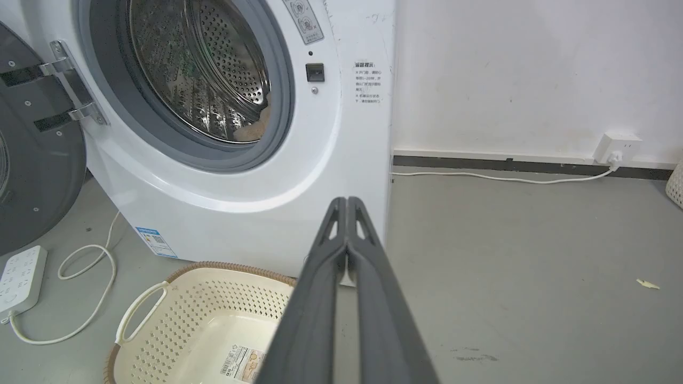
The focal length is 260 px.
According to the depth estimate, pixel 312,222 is 46.8 cm from the camera.
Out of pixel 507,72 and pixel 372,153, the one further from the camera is pixel 507,72.
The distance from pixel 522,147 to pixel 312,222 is 76.9 cm.
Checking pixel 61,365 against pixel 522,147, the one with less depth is pixel 61,365.
